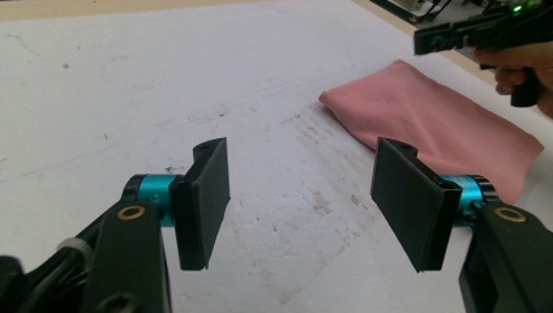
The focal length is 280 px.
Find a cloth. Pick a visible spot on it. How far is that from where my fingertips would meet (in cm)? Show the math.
Where the fingertips would meet: at (300, 175), depth ~ 11.4 cm
Cloth: at (436, 128), depth ~ 30.9 cm
Forward = object depth - fingertip depth = 30.9 - 11.4 = 19.5 cm
Right of the fingertips ~ 16.6 cm
Down from the fingertips ~ -3.8 cm
Distance = sqrt(forward**2 + right**2 + down**2) = sqrt(19.5**2 + 16.6**2 + (-3.8)**2) = 25.9 cm
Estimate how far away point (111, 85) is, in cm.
25.4
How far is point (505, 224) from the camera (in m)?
0.07
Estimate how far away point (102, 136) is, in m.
0.21
